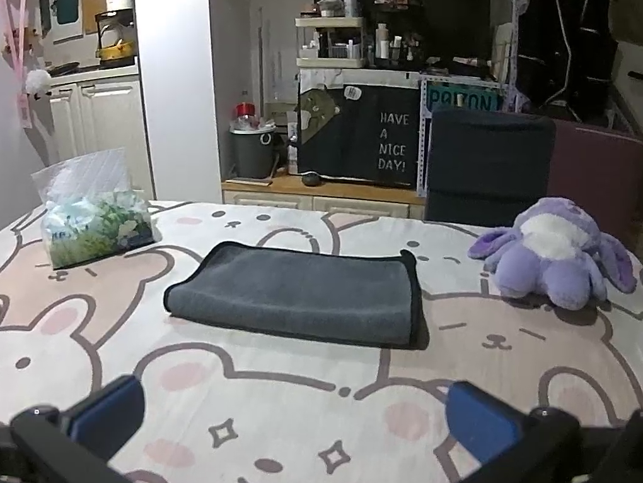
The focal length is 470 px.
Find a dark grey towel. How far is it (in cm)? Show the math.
Position in the image: (351, 300)
Edge pixels: (170, 287), (420, 300)
Span in the image = √((420 − 170)² + (300 − 287)²) = 250 px
Actual span ≈ 30.8 cm
Depth = focal length × actual span ÷ span in the image = 470 × 30.8 ÷ 250 = 57.9 cm
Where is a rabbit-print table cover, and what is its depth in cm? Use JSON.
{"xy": [253, 420], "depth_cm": 41.8}
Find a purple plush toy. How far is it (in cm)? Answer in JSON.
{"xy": [554, 252], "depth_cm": 54.8}
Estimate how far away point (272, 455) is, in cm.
38.2
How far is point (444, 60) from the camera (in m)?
2.228
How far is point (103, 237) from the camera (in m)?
0.685
